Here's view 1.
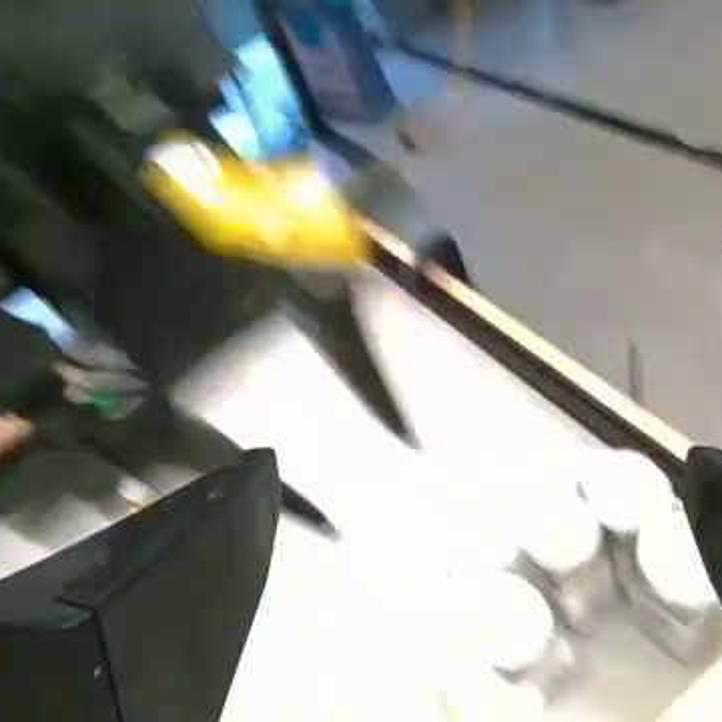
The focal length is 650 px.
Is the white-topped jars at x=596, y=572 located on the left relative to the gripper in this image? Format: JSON {"result": false}
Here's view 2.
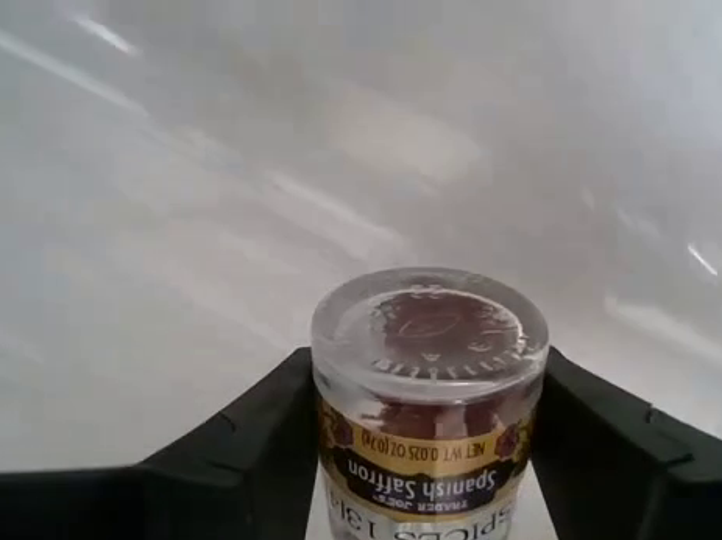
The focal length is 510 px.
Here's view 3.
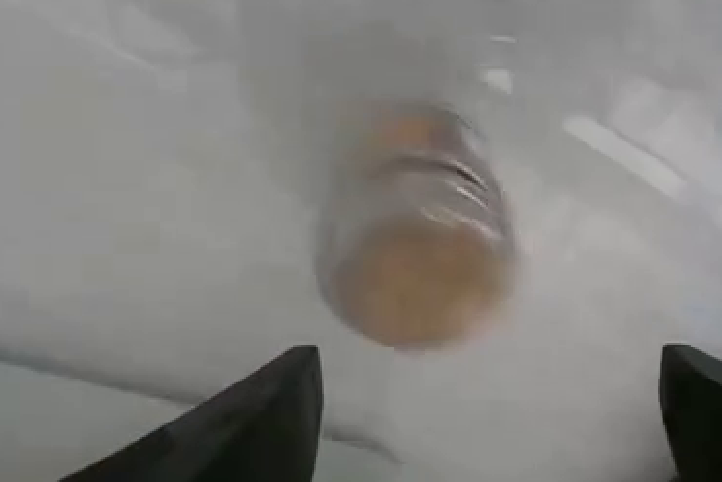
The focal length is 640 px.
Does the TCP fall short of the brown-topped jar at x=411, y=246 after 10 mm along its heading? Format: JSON {"result": true}
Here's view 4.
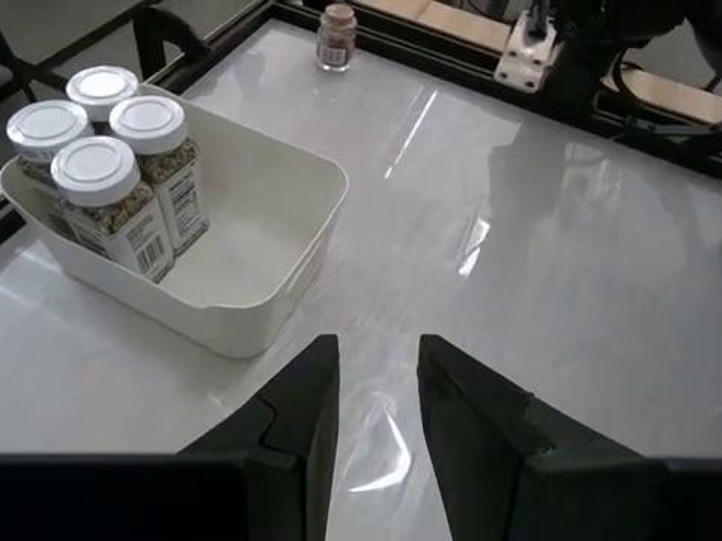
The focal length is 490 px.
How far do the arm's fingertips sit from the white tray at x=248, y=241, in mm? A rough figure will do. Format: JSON {"result_mm": 288}
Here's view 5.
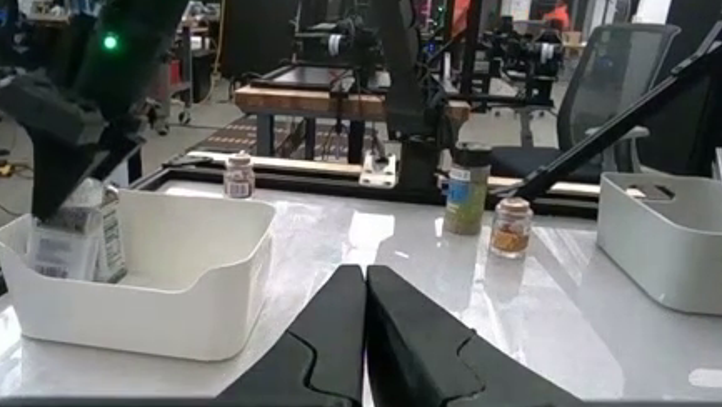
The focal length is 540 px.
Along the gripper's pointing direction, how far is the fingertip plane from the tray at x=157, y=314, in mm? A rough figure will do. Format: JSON {"result_mm": 225}
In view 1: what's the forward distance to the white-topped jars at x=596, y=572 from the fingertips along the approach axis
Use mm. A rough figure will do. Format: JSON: {"result_mm": 221}
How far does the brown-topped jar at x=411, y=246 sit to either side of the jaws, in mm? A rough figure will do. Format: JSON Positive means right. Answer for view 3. {"right_mm": -15}
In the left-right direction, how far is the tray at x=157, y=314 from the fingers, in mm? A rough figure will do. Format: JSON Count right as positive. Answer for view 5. {"right_mm": -122}
